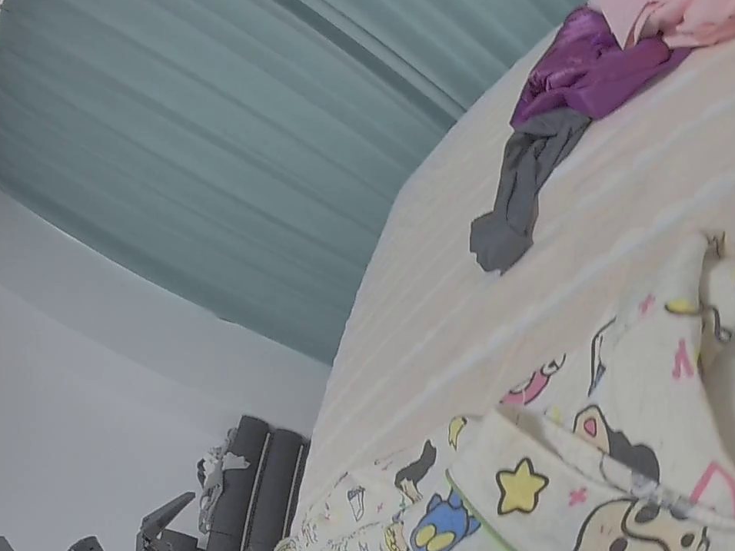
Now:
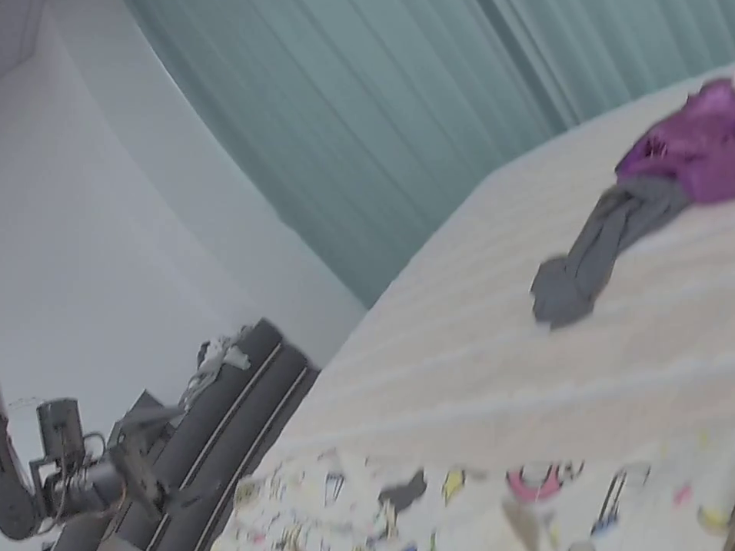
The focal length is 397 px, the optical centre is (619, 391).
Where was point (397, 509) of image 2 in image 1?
[416, 482]
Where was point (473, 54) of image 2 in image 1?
[343, 87]
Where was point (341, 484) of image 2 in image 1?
[363, 495]
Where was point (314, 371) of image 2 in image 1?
[309, 441]
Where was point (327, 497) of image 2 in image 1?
[355, 512]
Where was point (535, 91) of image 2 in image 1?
[415, 98]
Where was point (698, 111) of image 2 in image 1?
[566, 40]
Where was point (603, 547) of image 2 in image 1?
[601, 398]
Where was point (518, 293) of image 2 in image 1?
[462, 263]
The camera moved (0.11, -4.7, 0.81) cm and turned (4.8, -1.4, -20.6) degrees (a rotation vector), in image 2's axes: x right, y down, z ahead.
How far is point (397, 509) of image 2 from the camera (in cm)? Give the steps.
Match in image 1: (416, 482)
Lens distortion: too large to triangulate
Depth ≈ 23.4 cm
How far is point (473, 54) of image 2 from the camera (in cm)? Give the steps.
Match in image 1: (343, 87)
Lens distortion: too large to triangulate
Depth ≈ 112.2 cm
